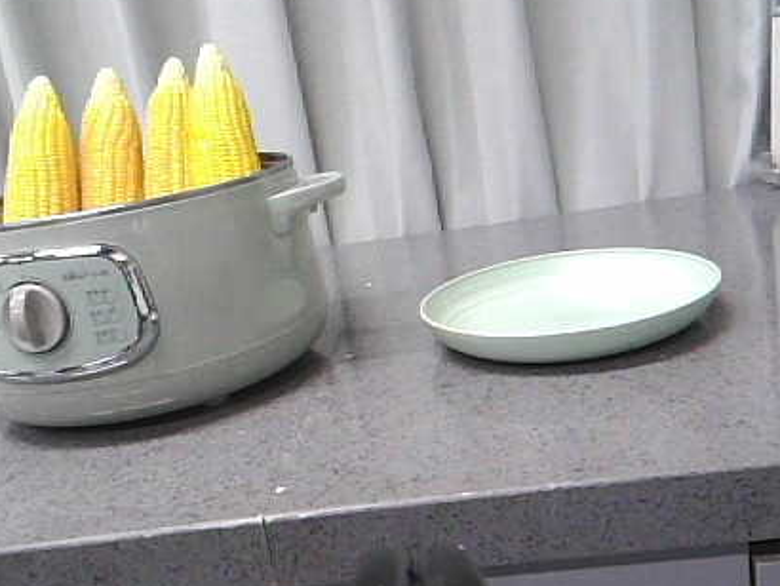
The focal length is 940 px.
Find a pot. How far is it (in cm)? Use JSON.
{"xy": [139, 309], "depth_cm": 53.3}
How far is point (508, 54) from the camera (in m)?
0.961
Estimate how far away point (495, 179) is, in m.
1.025
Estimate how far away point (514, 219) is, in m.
1.031
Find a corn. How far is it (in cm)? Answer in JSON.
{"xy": [42, 164], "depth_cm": 65.6}
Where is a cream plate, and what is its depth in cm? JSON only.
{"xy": [592, 303], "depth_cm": 66.2}
